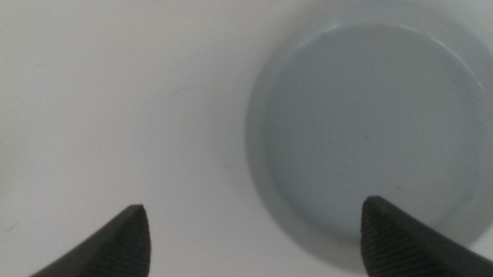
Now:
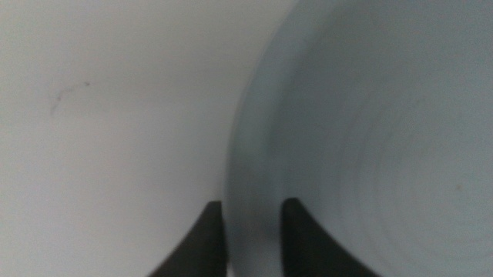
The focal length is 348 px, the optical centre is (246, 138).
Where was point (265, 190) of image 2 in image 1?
[264, 149]
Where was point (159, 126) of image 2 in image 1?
[213, 120]
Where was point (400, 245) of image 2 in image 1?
[338, 180]
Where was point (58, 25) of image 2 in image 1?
[168, 74]
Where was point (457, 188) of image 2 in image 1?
[370, 150]
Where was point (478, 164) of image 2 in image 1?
[380, 137]
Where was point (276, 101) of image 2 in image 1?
[269, 106]
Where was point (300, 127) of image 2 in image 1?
[281, 118]
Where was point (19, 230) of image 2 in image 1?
[148, 169]
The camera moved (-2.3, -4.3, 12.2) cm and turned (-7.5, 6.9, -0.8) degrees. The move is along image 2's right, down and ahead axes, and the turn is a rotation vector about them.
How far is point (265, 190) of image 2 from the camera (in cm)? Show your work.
In image 1: (264, 149)
Lens distortion: small
Without the rotation = (264, 149) rotated by (7.5, -6.9, 0.8) degrees = (222, 103)
Disparity in y = 103 - 190 = -87 px
Pixels from centre = 103 - 138 = -35 px
Depth = (focal length * move down - pixels from centre * move ahead) / disparity = (348 * (-4.3) - (-35) * 12.2) / (-87) = (-1496.4 - (-427)) / (-87) = -1069.4 / (-87) = 12.3 cm
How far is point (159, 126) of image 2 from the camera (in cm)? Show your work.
In image 1: (213, 120)
Lens distortion: small
Without the rotation = (213, 120) rotated by (7.5, -6.9, 0.8) degrees = (170, 72)
Disparity in y = 72 - 126 = -54 px
Pixels from centre = 72 - 138 = -66 px
Depth = (focal length * move down - pixels from centre * move ahead) / disparity = (348 * (-4.3) - (-66) * 12.2) / (-54) = (-1496.4 - (-805.2)) / (-54) = -691.2 / (-54) = 12.8 cm
